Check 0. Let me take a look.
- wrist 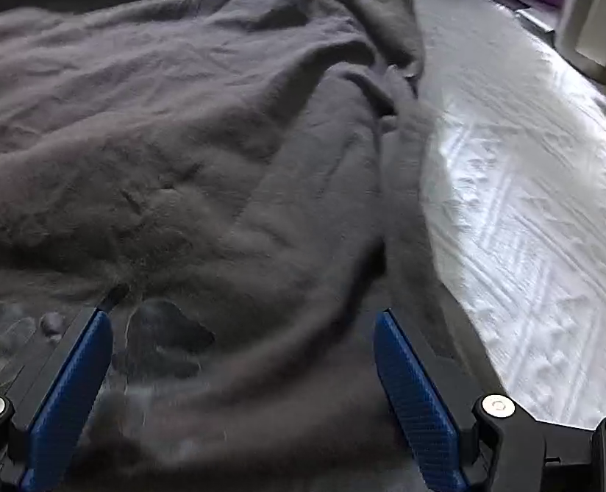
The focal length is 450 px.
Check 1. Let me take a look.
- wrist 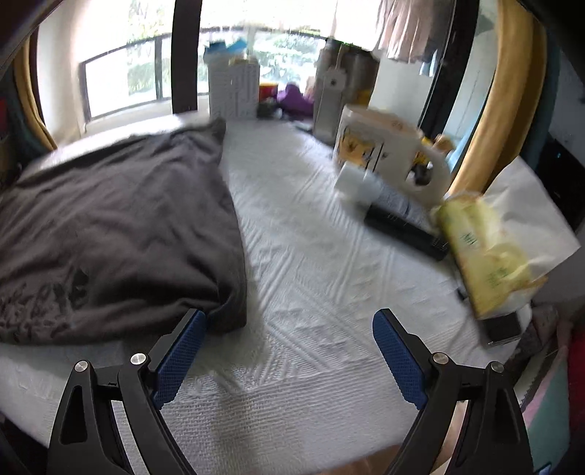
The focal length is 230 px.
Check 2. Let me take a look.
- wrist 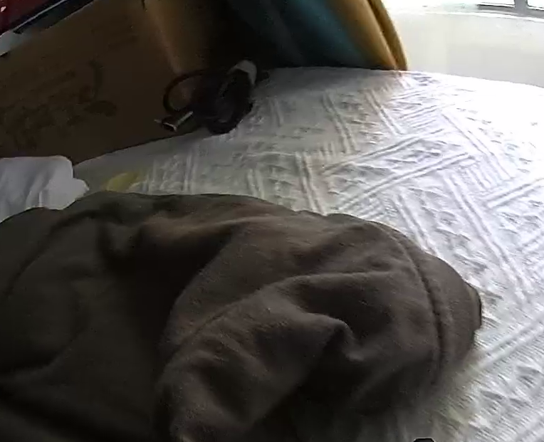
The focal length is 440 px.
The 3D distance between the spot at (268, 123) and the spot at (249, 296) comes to 22.4 cm.
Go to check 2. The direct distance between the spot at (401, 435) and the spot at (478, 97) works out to 25.8 cm.
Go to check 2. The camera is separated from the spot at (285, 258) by 12.4 cm.
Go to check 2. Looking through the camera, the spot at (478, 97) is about 28.7 cm away.
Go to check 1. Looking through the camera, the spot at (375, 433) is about 9.0 cm away.
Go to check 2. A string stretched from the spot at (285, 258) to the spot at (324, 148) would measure 15.6 cm.
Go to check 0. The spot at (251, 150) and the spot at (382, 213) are 5.7 cm apart.
